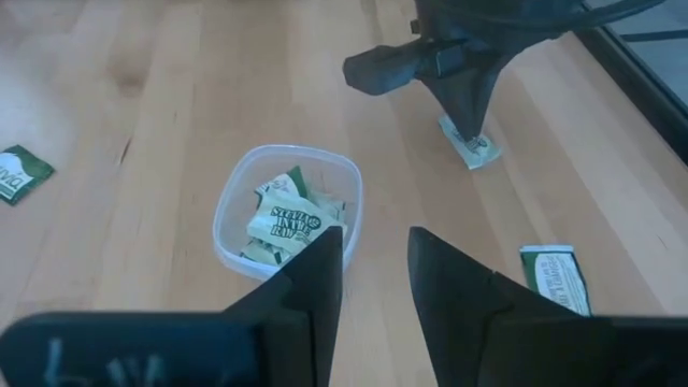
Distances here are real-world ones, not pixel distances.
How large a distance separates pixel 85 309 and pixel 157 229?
0.066m

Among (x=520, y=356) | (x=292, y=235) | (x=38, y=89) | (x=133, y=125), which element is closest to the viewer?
(x=520, y=356)

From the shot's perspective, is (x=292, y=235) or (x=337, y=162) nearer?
(x=292, y=235)

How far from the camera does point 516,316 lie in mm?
56

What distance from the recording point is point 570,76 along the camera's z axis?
36.1 centimetres

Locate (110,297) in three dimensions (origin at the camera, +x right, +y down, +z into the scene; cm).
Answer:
(-15.6, 7.0, 22.9)

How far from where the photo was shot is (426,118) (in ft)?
1.058

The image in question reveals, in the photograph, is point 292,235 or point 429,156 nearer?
point 292,235

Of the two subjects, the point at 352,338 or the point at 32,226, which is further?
the point at 32,226

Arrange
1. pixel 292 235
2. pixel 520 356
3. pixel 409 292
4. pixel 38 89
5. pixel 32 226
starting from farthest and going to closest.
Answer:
pixel 38 89, pixel 32 226, pixel 409 292, pixel 292 235, pixel 520 356

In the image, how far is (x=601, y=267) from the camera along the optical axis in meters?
0.246

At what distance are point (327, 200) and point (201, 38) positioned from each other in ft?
0.884

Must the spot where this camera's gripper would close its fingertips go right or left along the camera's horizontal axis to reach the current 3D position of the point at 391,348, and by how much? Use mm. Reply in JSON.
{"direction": "right", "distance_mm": 20}

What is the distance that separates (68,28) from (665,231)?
61.2 centimetres

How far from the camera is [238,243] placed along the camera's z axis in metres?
0.215

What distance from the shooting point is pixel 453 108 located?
289mm

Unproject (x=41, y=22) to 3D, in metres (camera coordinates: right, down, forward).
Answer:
(-0.346, -0.195, 0.393)

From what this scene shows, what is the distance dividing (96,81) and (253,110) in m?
0.167

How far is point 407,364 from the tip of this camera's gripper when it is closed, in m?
0.137

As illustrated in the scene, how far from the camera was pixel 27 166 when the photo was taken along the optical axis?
281mm

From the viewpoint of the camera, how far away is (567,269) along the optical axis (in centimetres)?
24.2

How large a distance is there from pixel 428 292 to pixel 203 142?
26.8 centimetres

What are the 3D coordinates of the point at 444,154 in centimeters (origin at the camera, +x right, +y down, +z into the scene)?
(8.7, -3.3, 30.0)

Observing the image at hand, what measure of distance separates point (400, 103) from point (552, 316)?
29.7cm

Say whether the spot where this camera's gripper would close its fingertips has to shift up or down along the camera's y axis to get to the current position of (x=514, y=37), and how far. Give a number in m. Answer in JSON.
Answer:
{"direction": "up", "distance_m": 0.116}

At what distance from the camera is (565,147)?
12.06 inches

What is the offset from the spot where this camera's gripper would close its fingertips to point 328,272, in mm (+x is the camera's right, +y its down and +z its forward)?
(-14, -1, -35)
